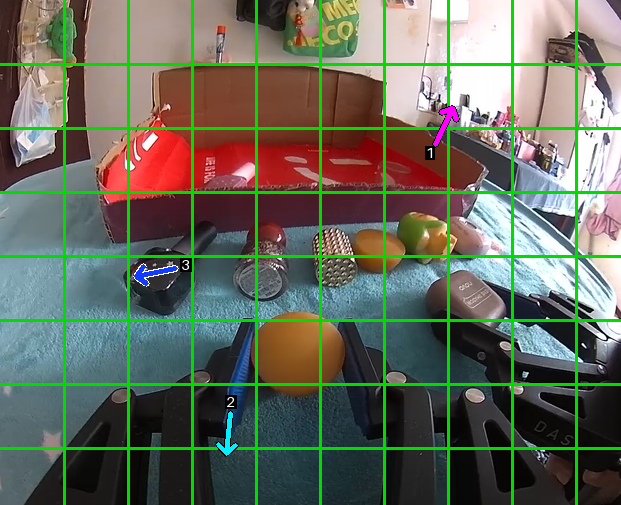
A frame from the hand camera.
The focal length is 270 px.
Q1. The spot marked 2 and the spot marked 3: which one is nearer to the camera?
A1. spot marked 2

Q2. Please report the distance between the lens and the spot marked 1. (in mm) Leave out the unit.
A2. 1234

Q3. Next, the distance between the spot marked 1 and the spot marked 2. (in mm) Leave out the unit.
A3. 1697

